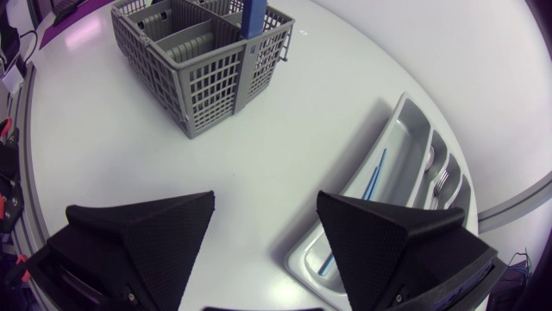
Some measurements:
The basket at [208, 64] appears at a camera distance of 14.0 cm.
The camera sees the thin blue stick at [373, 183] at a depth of 24.9 cm.
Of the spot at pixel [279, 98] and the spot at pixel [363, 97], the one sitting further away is the spot at pixel [363, 97].
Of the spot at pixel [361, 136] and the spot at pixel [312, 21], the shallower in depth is the spot at pixel [361, 136].
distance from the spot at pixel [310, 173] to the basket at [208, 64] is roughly 17.3 cm
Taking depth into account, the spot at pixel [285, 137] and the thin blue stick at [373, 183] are 14.3 cm apart.
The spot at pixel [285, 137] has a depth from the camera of 25.5 cm.
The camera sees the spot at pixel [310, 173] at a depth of 24.0 cm.
